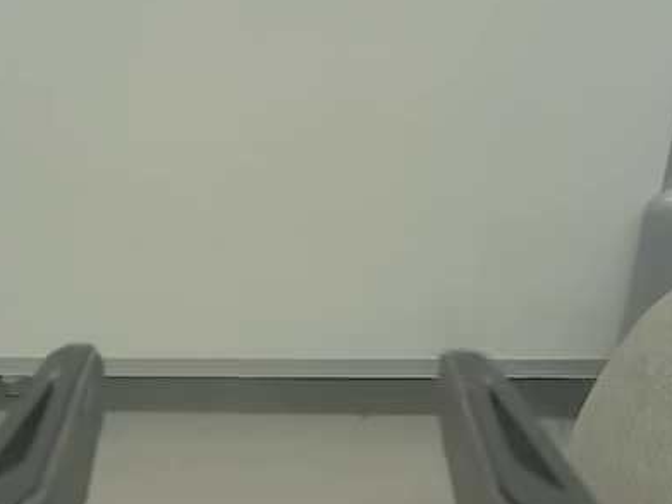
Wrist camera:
please estimate depth for the point at (500, 331)
(Unit: cm) Answer: It's about 71.7 cm away.
Find the depth of the point at (336, 472). (Unit: cm) Answer: Its depth is about 73.1 cm.
Estimate the camera's range to the point at (617, 425). (Unit: cm) Answer: Close to 38.4 cm.
Depth of the point at (33, 224) from the viewer (cm)? Answer: Around 67.8 cm.
What is the depth value of the point at (207, 441) (cm)? Answer: That's 76.9 cm.
Where along the depth axis is the point at (141, 155), counting from the camera (cm)? Answer: About 65.1 cm.
Length of the straight line joining the point at (617, 425) and the point at (409, 88) (cm)? Answer: About 31.7 cm.
Estimate how far the point at (336, 472) lies from the point at (141, 155) in the physical scene. (Unit: cm) Answer: Close to 31.7 cm.
